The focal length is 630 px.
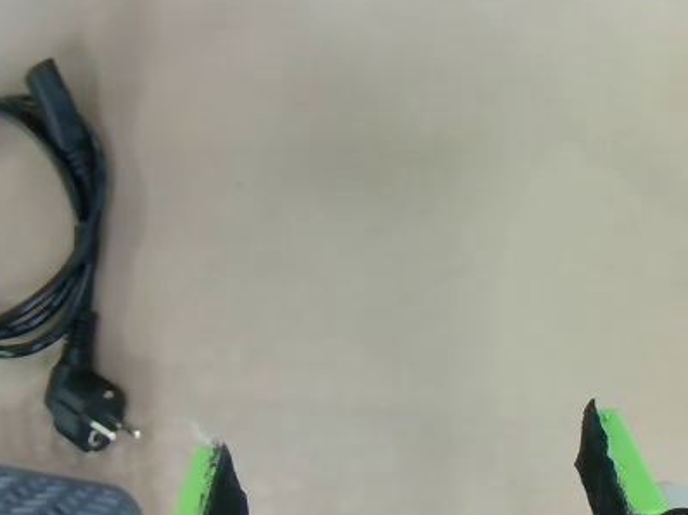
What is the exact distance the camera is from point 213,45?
0.994 ft

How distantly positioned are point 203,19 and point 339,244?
13.6 centimetres

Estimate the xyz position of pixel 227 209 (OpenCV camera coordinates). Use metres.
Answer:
(-0.057, -0.023, 0.303)

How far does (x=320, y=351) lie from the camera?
0.987ft

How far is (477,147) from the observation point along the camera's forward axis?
0.295 metres

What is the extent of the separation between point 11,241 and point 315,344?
17.7cm

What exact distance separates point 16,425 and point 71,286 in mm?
96

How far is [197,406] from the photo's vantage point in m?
0.305

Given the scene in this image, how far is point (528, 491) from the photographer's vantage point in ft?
0.968

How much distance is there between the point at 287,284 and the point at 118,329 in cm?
9.2

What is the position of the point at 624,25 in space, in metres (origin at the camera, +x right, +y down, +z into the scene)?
(0.143, -0.124, 0.289)

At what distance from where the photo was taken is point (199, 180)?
30.4cm

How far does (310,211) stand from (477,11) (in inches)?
5.15

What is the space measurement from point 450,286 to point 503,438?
0.081 metres

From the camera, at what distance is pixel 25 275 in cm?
31.1

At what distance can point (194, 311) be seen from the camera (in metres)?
0.305

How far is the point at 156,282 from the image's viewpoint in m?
0.306

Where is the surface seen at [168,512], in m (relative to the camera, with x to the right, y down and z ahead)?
(-0.096, 0.133, 0.307)
